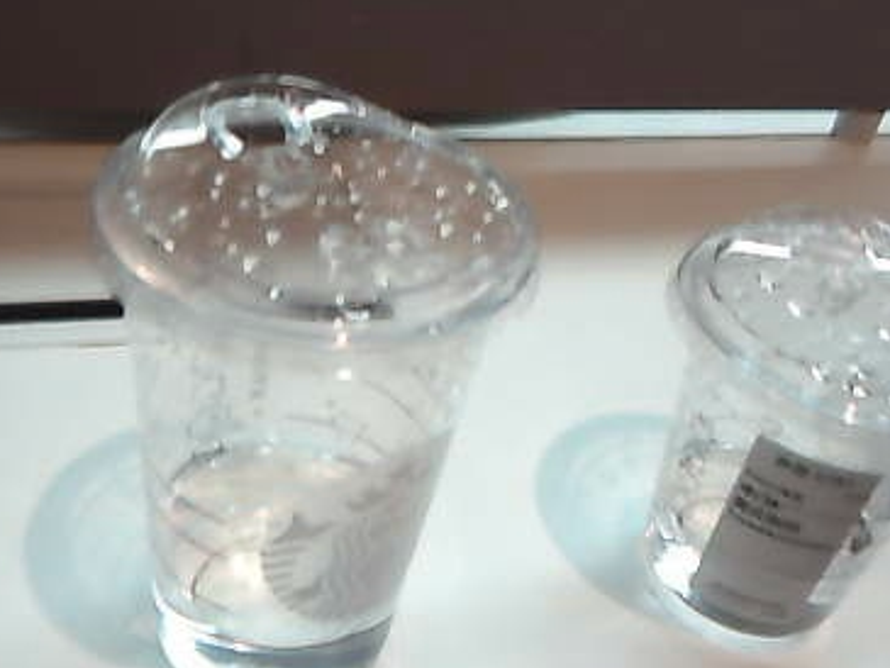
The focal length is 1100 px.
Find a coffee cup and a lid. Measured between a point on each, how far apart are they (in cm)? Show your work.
Coffee cup: pixel (310, 401), depth ≈ 22.0 cm
Lid: pixel (315, 210), depth ≈ 23.1 cm
Difference across the image ≈ 3.9 cm
Depth difference = 23.1 − 22.0 = 1.1 cm
Distance = √(difference across the image² + depth difference²) = √(3.9² + 1.1²) = 4.1 cm
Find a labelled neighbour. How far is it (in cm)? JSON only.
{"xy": [827, 427], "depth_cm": 27.7}
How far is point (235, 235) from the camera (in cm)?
22.3
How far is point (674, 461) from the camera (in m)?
0.33
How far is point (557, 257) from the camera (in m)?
0.51
